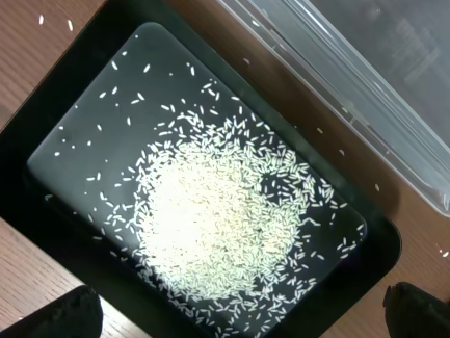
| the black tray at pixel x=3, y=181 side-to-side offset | Left by 17.9 centimeters. |
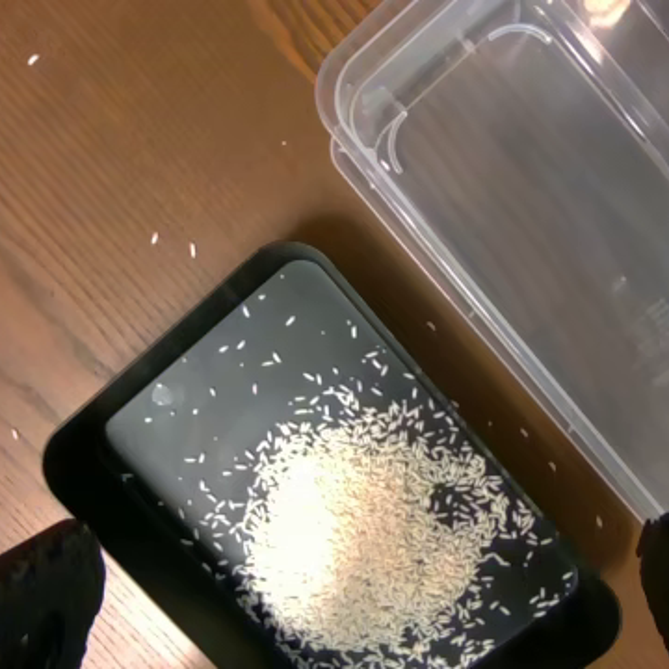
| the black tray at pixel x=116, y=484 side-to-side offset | Left by 14.3 centimeters. |
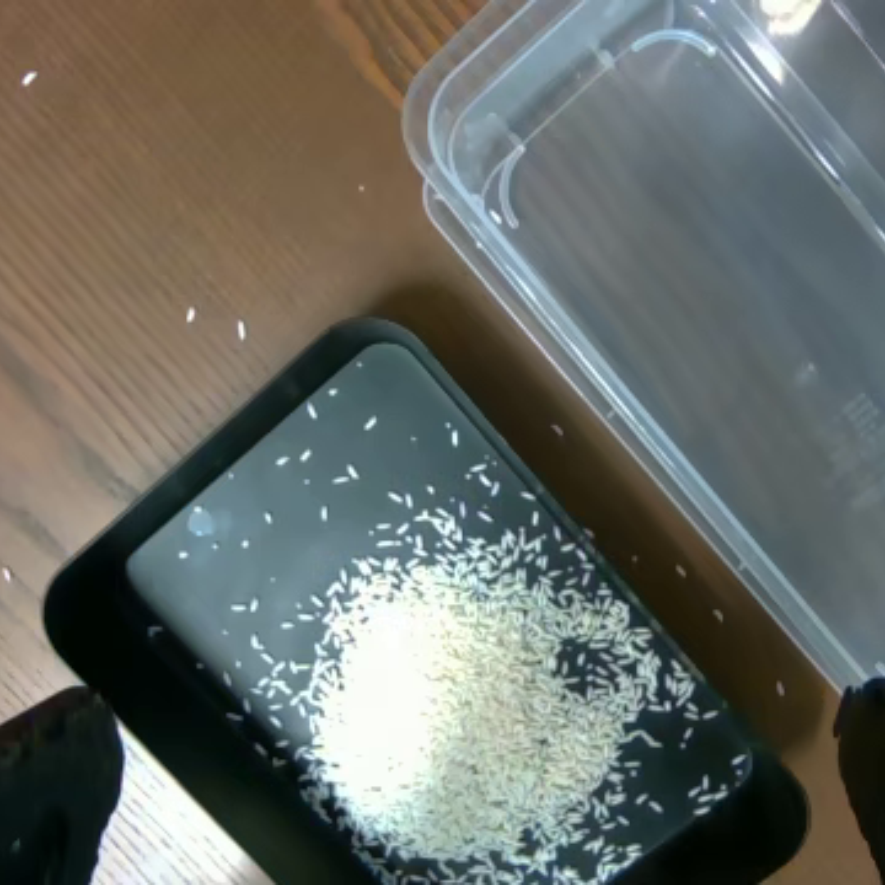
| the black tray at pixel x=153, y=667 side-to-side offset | Left by 13.8 centimeters. |
